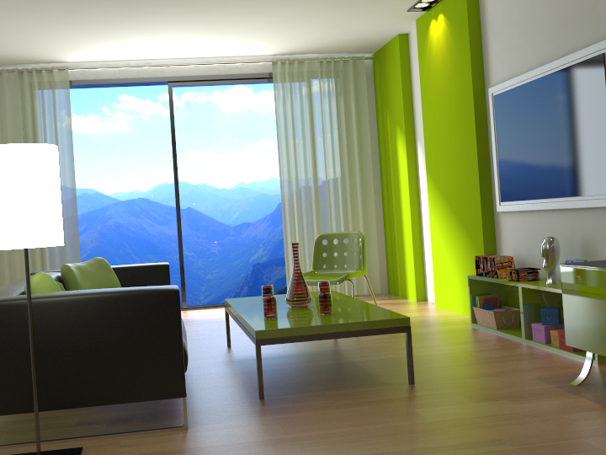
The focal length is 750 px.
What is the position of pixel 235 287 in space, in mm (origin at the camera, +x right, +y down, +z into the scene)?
(-1289, 1140, 14130)

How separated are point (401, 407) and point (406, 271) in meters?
4.23

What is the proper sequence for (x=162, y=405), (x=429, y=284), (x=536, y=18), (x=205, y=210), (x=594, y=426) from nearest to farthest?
(x=594, y=426) < (x=162, y=405) < (x=536, y=18) < (x=429, y=284) < (x=205, y=210)

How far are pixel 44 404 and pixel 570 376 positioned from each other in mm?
2571

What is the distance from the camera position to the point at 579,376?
3.74 metres

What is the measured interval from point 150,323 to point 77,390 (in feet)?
1.38

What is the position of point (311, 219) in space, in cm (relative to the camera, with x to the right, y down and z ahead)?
(9, -9, 801)

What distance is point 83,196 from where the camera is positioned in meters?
13.4

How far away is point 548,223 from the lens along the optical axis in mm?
5069

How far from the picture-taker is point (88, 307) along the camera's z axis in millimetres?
3167

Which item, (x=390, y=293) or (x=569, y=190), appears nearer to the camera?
(x=569, y=190)

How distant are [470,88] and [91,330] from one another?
12.4 ft

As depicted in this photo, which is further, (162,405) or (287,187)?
(287,187)

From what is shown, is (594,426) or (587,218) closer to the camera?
(594,426)

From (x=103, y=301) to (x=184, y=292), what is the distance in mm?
4729

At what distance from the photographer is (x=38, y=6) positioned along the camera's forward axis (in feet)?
18.2

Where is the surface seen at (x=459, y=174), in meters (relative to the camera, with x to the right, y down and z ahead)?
(1.28, -0.43, 6.17)

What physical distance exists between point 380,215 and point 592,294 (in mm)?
4785

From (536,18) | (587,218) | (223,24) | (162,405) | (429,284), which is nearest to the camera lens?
(162,405)

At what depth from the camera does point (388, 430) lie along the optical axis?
10.2ft

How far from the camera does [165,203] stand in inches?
547

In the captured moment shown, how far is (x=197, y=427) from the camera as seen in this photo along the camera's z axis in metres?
3.29

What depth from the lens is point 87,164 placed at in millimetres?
13469
